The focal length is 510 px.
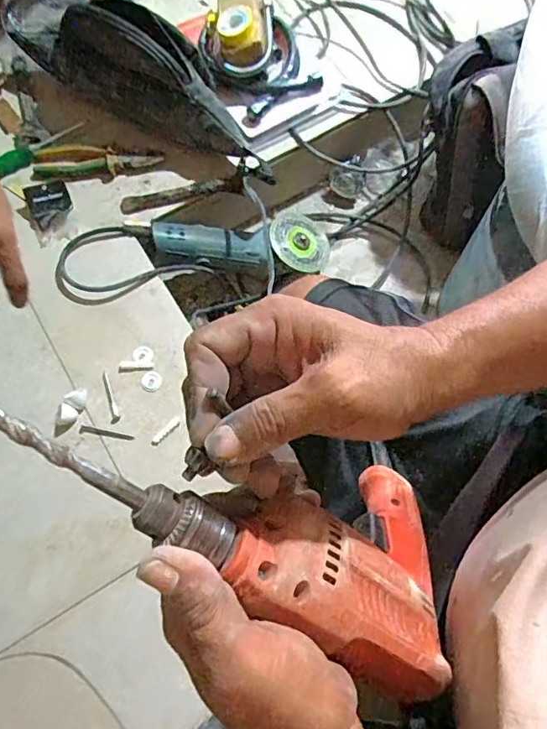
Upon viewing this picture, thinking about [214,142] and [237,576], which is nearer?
[237,576]

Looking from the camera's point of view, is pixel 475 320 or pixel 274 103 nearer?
pixel 475 320

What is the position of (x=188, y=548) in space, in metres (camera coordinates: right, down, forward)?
(-0.040, 0.085, 0.237)

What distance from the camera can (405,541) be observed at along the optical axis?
367 mm

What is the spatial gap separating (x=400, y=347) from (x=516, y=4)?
97.4 centimetres

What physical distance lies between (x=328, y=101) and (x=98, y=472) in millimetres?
750

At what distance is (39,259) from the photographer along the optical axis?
716 mm

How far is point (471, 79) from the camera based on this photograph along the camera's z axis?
2.204 feet

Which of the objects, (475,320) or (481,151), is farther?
(481,151)

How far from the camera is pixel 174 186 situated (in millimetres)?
767

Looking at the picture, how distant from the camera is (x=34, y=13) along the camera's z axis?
0.81 m

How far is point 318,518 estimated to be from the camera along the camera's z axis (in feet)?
0.92

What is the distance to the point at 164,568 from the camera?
0.23 meters

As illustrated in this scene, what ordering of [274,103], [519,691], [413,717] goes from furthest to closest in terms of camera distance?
[274,103], [413,717], [519,691]

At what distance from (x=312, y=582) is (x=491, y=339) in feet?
0.51

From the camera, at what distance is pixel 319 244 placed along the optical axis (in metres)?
0.80

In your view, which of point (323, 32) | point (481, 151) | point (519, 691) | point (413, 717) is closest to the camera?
point (519, 691)

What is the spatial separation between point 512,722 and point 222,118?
0.72 meters

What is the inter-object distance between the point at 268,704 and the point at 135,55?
74.8 cm

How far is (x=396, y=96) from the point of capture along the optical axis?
0.81 m

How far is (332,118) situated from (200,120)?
0.742 feet

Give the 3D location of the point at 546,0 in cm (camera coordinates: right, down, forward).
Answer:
(29.4, -39.1, 54.5)

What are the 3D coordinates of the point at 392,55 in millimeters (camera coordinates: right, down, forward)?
(194, -505, 830)
